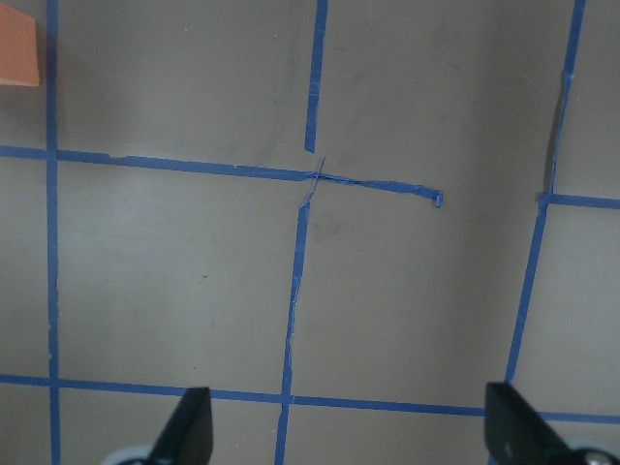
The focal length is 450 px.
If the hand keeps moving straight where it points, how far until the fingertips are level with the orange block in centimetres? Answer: 23.5cm
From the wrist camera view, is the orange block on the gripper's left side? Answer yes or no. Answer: Yes
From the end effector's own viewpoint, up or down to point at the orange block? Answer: Up
